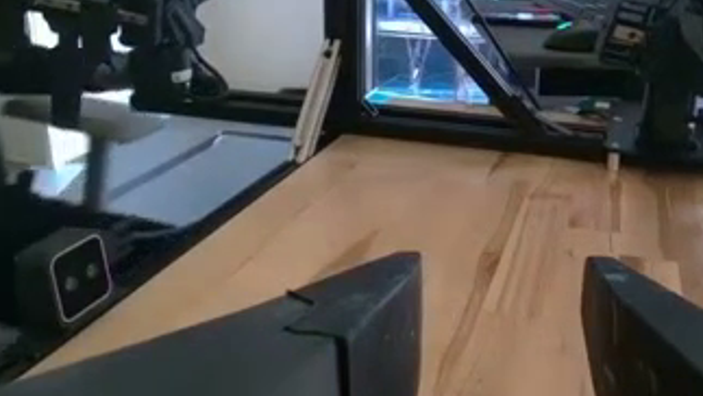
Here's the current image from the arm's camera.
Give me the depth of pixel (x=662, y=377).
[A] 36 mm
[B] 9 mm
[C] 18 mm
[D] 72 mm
D
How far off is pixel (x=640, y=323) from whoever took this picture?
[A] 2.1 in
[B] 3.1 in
B
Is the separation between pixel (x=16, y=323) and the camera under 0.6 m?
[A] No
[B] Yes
B
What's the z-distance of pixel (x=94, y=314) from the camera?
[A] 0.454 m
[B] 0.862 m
A
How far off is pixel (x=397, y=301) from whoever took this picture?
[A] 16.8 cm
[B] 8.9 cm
B
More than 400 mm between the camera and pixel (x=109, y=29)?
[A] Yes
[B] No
A
